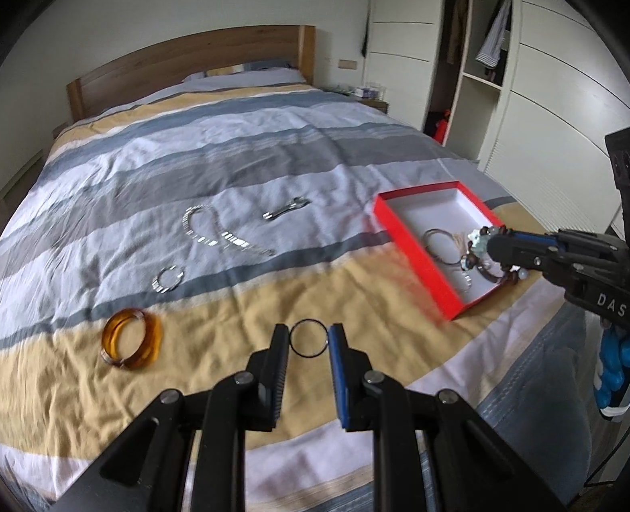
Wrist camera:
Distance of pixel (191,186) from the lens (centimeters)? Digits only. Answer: 41.2
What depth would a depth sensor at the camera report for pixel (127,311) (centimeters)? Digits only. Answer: 22.2
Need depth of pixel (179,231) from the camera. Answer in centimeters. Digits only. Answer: 32.9
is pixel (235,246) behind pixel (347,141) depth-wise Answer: No.
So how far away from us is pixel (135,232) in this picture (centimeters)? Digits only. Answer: 31.6
